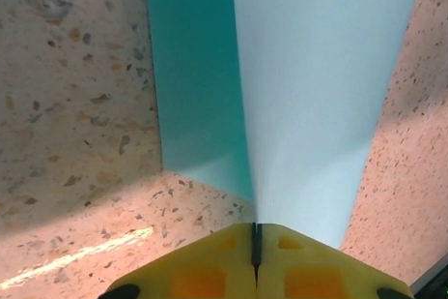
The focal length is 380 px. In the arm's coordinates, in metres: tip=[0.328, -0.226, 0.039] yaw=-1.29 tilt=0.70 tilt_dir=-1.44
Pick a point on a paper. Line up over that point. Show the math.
Paper: at (320, 19)
Where the gripper would land: (200, 186)
Gap right in the image ~ 0.041 m
Gap up in the image ~ 0.042 m
Image right, in the arm's axes = (cos(yaw), sin(yaw)) = (cos(-1.29), sin(-1.29)) = (0.277, -0.961)
Image up, in the arm's axes = (-sin(yaw), cos(yaw)) = (0.961, 0.277)
Move = gap right * image right + gap up * image up = 0.041 * (0.277, -0.961) + 0.042 * (0.961, 0.277) = (0.052, -0.028) m
Target = tip + move = (0.328, -0.226) + (0.052, -0.028) = (0.380, -0.254) m
Length of the move = sqrt(0.052**2 + (-0.028)**2) = 0.059 m
Lined up to begin with (within 0.02 m)? 0.059 >= 0.02, so no
